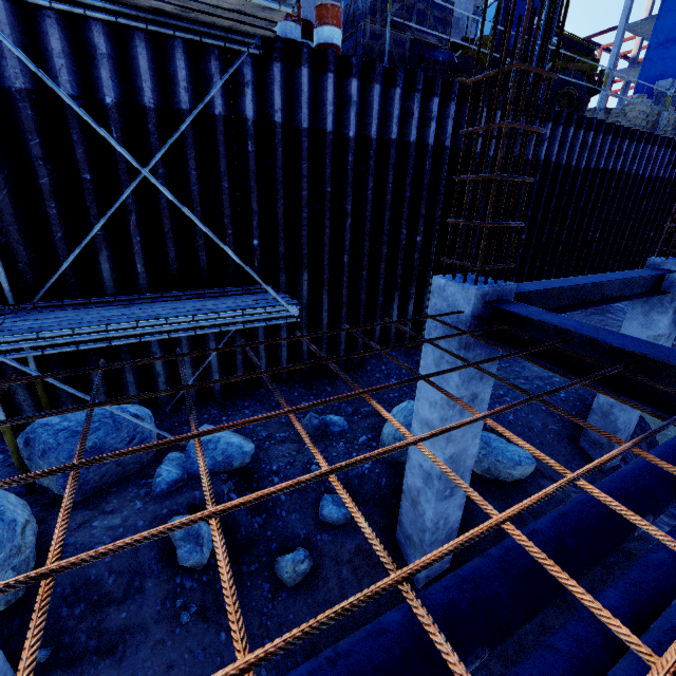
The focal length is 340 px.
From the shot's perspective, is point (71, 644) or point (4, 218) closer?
point (71, 644)

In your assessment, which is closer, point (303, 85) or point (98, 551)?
point (98, 551)

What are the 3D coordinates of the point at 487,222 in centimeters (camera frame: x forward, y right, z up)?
(312, 138, 107)

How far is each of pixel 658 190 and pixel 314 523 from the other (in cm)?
1681

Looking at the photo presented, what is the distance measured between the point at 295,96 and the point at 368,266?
357 centimetres

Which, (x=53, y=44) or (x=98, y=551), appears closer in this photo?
(x=98, y=551)

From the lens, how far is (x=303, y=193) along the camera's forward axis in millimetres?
6582

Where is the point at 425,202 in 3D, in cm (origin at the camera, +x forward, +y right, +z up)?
(798, 206, 320)

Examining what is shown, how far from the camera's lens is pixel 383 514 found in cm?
551

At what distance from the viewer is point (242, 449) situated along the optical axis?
5441 mm

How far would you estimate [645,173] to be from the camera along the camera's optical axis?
11898 millimetres

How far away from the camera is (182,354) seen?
2277 millimetres

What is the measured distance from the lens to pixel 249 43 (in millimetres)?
5379

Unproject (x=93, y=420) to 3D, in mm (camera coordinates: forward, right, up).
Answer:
(4852, -3510, -1190)

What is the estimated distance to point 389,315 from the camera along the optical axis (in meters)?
8.75

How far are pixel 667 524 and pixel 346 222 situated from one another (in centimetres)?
844

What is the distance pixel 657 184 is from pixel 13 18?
58.8 ft

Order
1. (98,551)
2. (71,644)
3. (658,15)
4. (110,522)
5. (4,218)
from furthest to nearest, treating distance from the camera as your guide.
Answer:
1. (658,15)
2. (4,218)
3. (110,522)
4. (71,644)
5. (98,551)

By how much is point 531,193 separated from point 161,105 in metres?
9.31

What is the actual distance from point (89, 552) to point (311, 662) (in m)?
2.91

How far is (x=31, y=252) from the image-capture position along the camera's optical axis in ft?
16.6

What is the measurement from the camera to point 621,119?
1277 cm

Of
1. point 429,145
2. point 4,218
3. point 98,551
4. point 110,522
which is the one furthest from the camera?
point 429,145
